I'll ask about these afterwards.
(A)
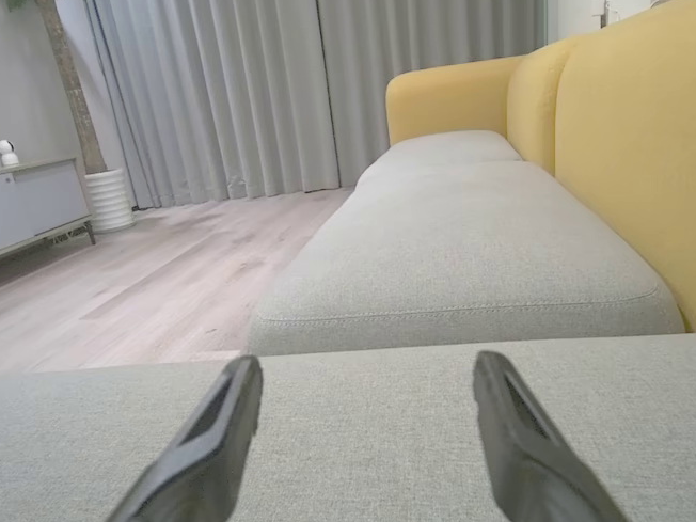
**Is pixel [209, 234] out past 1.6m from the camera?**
Yes

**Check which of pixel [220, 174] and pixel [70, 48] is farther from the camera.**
Farther: pixel [220, 174]

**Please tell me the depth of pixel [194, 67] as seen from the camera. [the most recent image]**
It's about 3.87m away.

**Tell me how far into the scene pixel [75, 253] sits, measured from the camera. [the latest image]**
It's about 2.94m away.

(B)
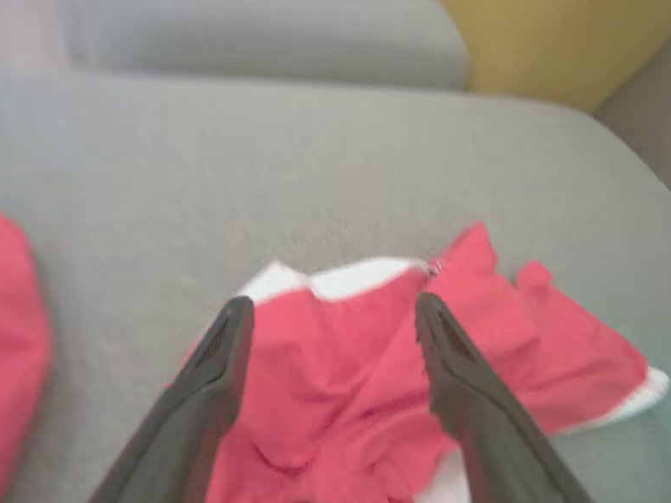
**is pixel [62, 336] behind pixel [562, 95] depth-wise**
No

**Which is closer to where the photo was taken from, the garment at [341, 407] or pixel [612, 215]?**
Closer: the garment at [341, 407]

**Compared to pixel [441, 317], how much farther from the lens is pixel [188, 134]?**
Pixel [188, 134] sits 0.21m further back.

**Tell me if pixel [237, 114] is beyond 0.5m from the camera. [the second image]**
No

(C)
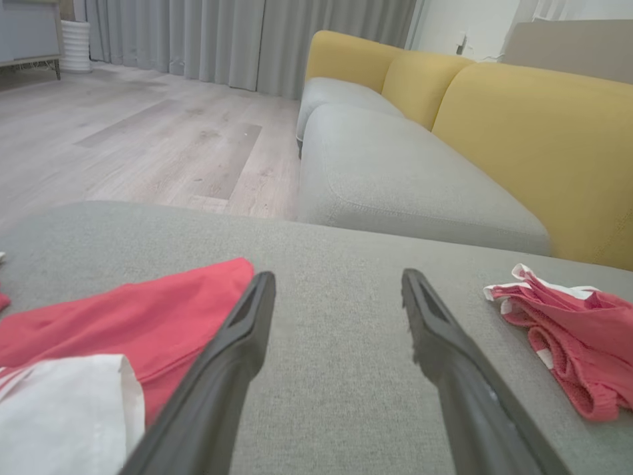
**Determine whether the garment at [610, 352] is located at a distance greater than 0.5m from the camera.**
No

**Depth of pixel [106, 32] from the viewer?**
3.22m or so.

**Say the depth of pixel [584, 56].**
Maybe 1.12m.

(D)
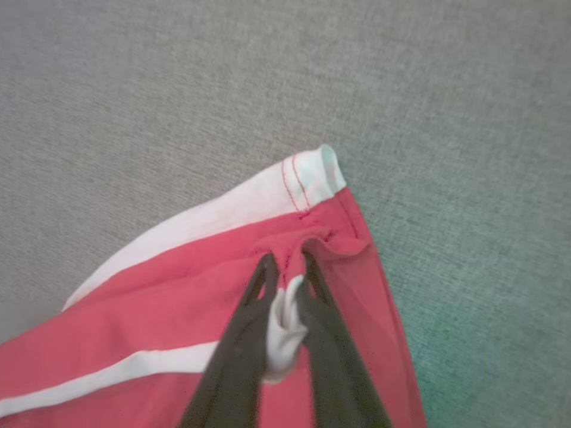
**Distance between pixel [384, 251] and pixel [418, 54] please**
It comes to 0.07m.

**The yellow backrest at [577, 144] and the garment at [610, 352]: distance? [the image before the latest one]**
About 0.71m, straight-line.

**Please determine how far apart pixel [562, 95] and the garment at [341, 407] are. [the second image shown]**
approx 0.79m

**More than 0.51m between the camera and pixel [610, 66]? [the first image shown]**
Yes

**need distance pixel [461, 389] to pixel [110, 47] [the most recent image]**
About 0.21m apart.

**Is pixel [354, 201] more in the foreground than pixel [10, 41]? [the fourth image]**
Yes

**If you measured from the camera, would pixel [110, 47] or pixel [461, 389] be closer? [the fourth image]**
Pixel [461, 389].

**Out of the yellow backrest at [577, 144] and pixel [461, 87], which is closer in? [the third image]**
The yellow backrest at [577, 144] is nearer.

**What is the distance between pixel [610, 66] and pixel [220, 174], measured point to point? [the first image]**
About 3.39m.

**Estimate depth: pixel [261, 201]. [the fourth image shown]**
Approximately 0.12m.

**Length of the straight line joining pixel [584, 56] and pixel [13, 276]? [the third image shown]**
Approximately 1.65m.

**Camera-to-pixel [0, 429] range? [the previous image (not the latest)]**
0.15m or so.

